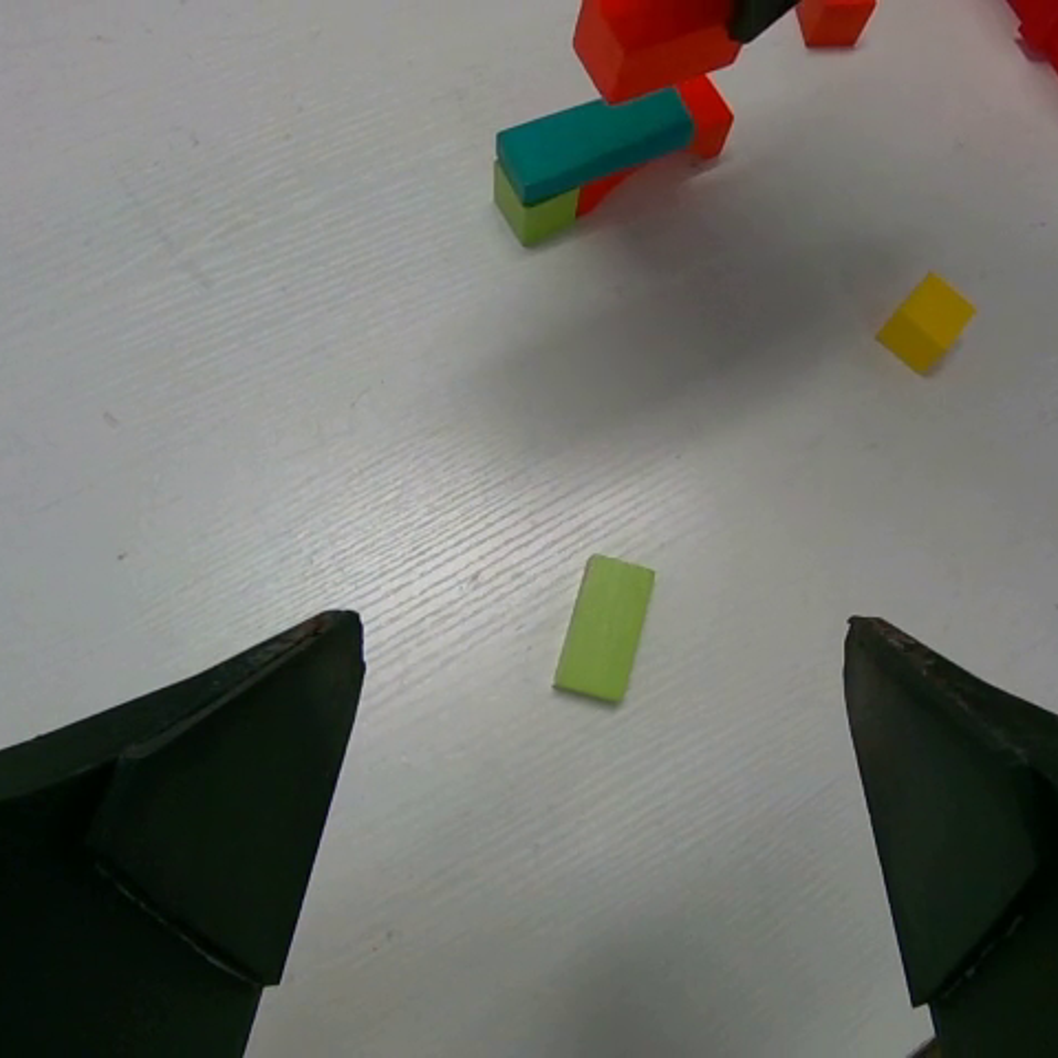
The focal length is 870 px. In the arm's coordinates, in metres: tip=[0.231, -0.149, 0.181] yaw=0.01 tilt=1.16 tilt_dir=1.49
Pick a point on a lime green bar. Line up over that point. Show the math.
Lime green bar: pixel (594, 662)
Spot straight below the gripper: (530, 707)
Error right in the picture ≈ 0.021 m
Error up in the picture ≈ 0.015 m
Picture right, in the arm's axes = (cos(yaw), sin(yaw)) = (cos(0.01), sin(0.01)) = (1.000, 0.010)
Picture up, in the arm's axes = (-sin(yaw), cos(yaw)) = (-0.010, 1.000)
Move = error right * picture right + error up * picture up = 0.021 * (1.000, 0.010) + 0.015 * (-0.010, 1.000) = (0.021, 0.015) m
Target = tip + move = (0.231, -0.149) + (0.021, 0.015) = (0.252, -0.134) m
Distance to move = sqrt(0.021^2 + 0.015^2) = 0.026 m
Lined up before moving (within 0.02 m)? 0.026 >= 0.02, so no
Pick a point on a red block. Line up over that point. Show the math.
Red block: pixel (638, 45)
Spot straight below the gripper: (530, 707)
Error right in the picture ≈ 0.019 m
Error up in the picture ≈ 0.186 m
Picture right, in the arm's axes = (cos(yaw), sin(yaw)) = (cos(0.01), sin(0.01)) = (1.000, 0.010)
Picture up, in the arm's axes = (-sin(yaw), cos(yaw)) = (-0.010, 1.000)
Move = error right * picture right + error up * picture up = 0.019 * (1.000, 0.010) + 0.186 * (-0.010, 1.000) = (0.017, 0.186) m
Target = tip + move = (0.231, -0.149) + (0.017, 0.186) = (0.248, 0.037) m
Distance to move = sqrt(0.017^2 + 0.186^2) = 0.187 m
Lined up before moving (within 0.02 m)? 0.187 >= 0.02, so no
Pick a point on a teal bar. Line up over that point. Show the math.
Teal bar: pixel (560, 153)
Spot straight below the gripper: (530, 707)
Error right in the picture ≈ 0.002 m
Error up in the picture ≈ 0.202 m
Picture right, in the arm's axes = (cos(yaw), sin(yaw)) = (cos(0.01), sin(0.01)) = (1.000, 0.010)
Picture up, in the arm's axes = (-sin(yaw), cos(yaw)) = (-0.010, 1.000)
Move = error right * picture right + error up * picture up = 0.002 * (1.000, 0.010) + 0.202 * (-0.010, 1.000) = (0.000, 0.202) m
Target = tip + move = (0.231, -0.149) + (0.000, 0.202) = (0.231, 0.053) m
Distance to move = sqrt(0.000^2 + 0.202^2) = 0.202 m
Lined up before moving (within 0.02 m)? 0.202 >= 0.02, so no
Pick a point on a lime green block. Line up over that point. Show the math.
Lime green block: pixel (541, 221)
Spot straight below the gripper: (530, 707)
Error right in the picture ≈ -0.003 m
Error up in the picture ≈ 0.190 m
Picture right, in the arm's axes = (cos(yaw), sin(yaw)) = (cos(0.01), sin(0.01)) = (1.000, 0.010)
Picture up, in the arm's axes = (-sin(yaw), cos(yaw)) = (-0.010, 1.000)
Move = error right * picture right + error up * picture up = -0.003 * (1.000, 0.010) + 0.190 * (-0.010, 1.000) = (-0.005, 0.190) m
Target = tip + move = (0.231, -0.149) + (-0.005, 0.190) = (0.226, 0.041) m
Distance to move = sqrt((-0.005)^2 + 0.190^2) = 0.190 m
Lined up before moving (within 0.02 m)? 0.190 >= 0.02, so no
